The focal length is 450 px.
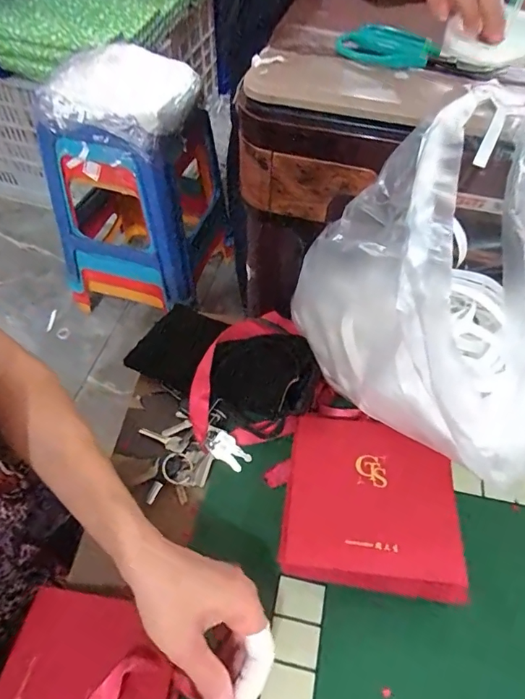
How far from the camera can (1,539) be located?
1.173 feet

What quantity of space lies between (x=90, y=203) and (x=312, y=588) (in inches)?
51.03

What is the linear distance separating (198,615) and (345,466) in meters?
0.178

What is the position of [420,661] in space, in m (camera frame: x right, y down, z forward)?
(0.127, 0.251, 0.360)

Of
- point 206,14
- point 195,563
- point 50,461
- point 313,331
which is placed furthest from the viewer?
point 206,14

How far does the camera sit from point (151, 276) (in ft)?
3.445

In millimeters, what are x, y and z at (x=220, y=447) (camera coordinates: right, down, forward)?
(-42, 99, 454)

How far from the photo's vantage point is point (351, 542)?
1.208ft

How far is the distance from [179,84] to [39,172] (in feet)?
2.425

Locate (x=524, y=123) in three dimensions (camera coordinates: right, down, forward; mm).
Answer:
(199, -172, 341)

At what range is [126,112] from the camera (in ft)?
2.650

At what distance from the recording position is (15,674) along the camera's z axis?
34.2cm

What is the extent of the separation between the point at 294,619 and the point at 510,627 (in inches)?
7.22

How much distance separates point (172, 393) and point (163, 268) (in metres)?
0.591

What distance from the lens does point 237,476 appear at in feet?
1.464

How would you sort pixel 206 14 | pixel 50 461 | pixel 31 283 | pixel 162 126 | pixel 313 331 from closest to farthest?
pixel 50 461
pixel 313 331
pixel 162 126
pixel 31 283
pixel 206 14

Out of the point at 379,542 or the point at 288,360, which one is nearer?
the point at 379,542

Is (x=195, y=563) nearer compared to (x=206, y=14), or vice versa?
(x=195, y=563)

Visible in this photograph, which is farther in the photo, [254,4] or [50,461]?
[254,4]

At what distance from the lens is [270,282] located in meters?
0.583

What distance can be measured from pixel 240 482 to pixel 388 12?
21.10 inches

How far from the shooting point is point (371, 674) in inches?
13.84

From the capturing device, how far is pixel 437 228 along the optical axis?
0.246m
